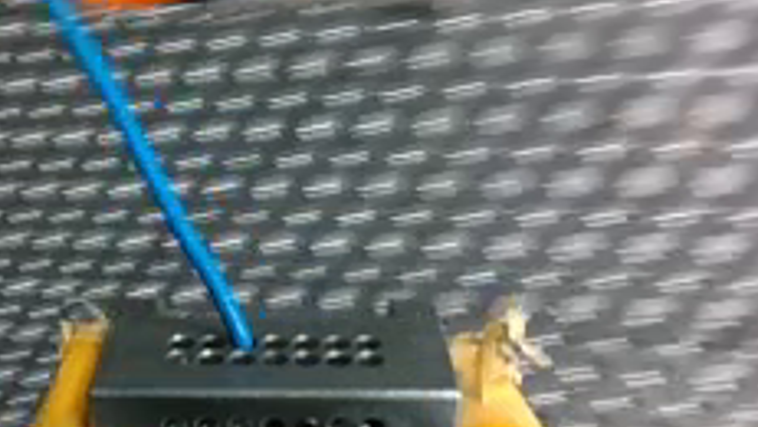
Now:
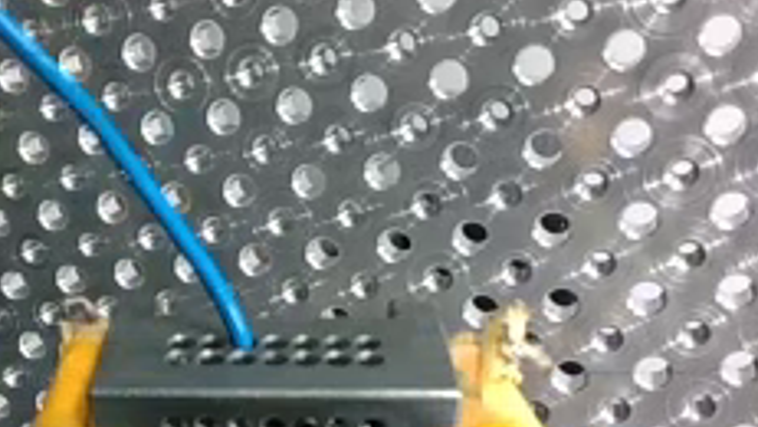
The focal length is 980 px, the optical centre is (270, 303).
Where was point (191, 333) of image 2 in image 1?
on the gripper
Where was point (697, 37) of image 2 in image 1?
out of view
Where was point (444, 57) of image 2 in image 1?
out of view
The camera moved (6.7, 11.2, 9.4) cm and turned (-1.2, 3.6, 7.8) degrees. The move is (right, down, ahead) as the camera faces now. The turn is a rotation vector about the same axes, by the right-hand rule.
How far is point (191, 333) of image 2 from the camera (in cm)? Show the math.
Match in image 1: it moves with the camera, so can't triangulate
Depth ≈ 12.5 cm
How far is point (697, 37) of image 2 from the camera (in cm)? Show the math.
Match in image 1: out of view, so can't triangulate
Depth ≈ 22.1 cm
